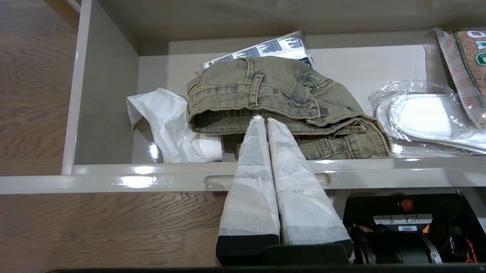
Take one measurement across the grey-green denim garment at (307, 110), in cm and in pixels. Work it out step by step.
Physical size ≈ 27.8 cm
Edges: (189, 82), (381, 129)
Size in the image = √((381 − 189)² + (129 − 82)²) = 198 px
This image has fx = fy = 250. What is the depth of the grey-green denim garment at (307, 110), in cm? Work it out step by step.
Depth = focal length × physical size ÷ size in the image = 250 × 27.8 ÷ 198 = 35.1 cm
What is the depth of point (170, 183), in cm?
28.7
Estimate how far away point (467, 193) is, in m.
0.57
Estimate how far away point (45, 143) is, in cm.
91.9
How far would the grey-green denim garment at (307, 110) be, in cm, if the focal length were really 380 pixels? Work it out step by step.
Depth = focal length × physical size ÷ size in the image = 380 × 27.8 ÷ 198 = 53.4 cm
